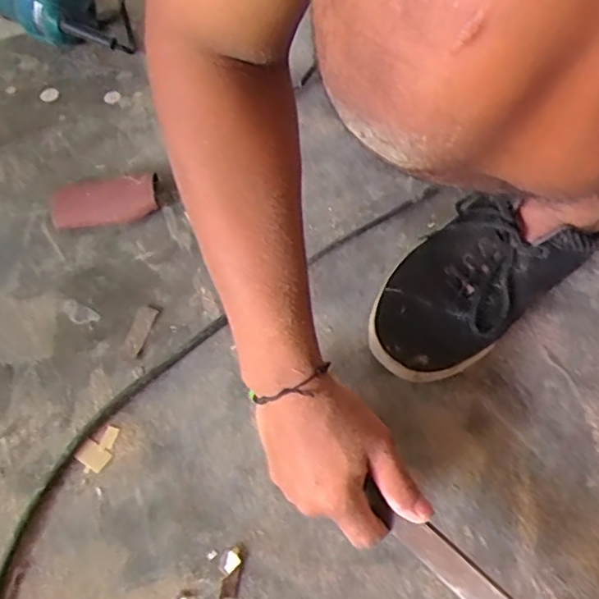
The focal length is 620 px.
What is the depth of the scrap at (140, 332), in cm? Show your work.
Endpoints: (151, 306), (129, 356)
Real span ≈ 4.9 cm
Span in pixels = sqrt((151 - 129)^2 + (356 - 306)^2) = 55 px
Depth = focal length * real span / span in pixels = 620 * 4.9 / 55 = 55.2 cm
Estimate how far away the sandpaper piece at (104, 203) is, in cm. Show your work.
Endpoints: (50, 210), (156, 194)
Real span ≈ 10.7 cm
Span in pixels = sqrt((156 - 50)^2 + (210 - 194)^2) = 107 px
Depth = focal length * real span / span in pixels = 620 * 10.7 / 107 = 62.0 cm
